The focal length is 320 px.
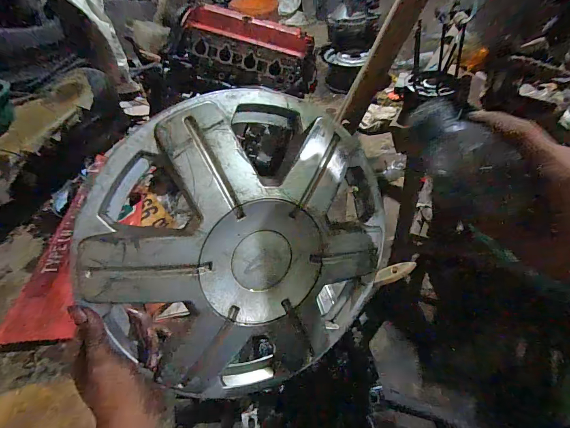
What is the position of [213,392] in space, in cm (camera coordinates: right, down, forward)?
(-8.6, 21.3, 38.1)

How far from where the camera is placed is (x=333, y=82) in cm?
177.5

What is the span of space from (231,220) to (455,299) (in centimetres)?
68.0

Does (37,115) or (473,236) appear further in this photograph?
(37,115)

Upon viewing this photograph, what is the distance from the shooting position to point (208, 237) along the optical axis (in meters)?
0.321

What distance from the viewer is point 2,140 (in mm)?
1162

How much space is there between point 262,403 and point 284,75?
983 millimetres

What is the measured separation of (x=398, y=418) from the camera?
2.335ft

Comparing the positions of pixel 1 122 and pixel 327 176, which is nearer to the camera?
pixel 327 176

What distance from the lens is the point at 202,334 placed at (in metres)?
0.384

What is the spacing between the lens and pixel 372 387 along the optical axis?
76.4 centimetres

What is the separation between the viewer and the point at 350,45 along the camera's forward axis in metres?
1.709

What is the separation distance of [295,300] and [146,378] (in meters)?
0.178

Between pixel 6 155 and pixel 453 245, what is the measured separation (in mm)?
1515

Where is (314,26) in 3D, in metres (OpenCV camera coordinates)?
(0.234, -1.492, 2.516)

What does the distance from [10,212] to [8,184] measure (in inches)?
4.18

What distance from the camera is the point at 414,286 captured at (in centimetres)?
85.7

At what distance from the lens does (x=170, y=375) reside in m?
0.351

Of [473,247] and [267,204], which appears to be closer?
[267,204]

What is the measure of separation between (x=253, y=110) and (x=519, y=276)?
63.1cm

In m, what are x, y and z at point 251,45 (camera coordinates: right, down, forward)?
(-0.115, -0.575, 1.081)

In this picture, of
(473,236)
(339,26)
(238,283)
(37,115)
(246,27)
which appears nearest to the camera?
(238,283)

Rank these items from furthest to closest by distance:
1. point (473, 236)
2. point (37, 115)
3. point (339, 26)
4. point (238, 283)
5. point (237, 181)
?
point (339, 26) → point (37, 115) → point (473, 236) → point (238, 283) → point (237, 181)
